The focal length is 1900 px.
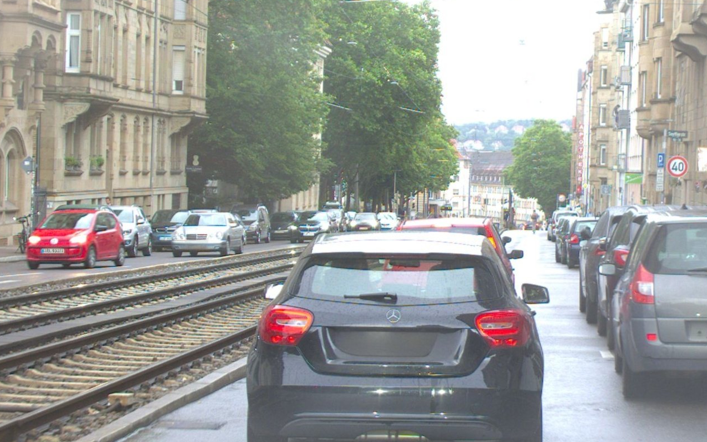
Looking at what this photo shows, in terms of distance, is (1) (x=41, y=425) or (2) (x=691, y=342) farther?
(2) (x=691, y=342)

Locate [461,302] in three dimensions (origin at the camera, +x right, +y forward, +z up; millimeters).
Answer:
(611, 10751, -459)

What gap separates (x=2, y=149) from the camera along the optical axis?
61.1 meters

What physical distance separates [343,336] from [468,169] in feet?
3.86

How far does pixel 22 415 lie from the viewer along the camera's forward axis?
15.5m

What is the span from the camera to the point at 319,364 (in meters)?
10.7

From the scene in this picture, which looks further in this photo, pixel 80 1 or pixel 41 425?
pixel 80 1

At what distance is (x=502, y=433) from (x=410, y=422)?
51 centimetres

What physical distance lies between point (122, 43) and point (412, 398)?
62.6 meters

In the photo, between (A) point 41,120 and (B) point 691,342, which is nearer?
(B) point 691,342

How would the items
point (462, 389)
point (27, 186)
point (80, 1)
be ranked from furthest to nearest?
point (80, 1), point (27, 186), point (462, 389)

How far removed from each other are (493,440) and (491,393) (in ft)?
0.86

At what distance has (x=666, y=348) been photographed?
15335 mm

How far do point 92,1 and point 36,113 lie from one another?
726cm

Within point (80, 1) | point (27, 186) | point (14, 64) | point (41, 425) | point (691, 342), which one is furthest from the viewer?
point (80, 1)

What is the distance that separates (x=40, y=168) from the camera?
65255mm

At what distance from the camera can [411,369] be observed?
34.8 ft

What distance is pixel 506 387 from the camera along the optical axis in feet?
34.8

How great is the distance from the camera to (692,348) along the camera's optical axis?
15.3 m

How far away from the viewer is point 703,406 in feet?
51.3

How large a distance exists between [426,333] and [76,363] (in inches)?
396

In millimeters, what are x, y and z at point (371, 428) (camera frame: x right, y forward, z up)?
(101, 10512, -1140)

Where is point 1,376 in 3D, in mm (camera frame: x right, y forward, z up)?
(-3289, 17904, -1444)
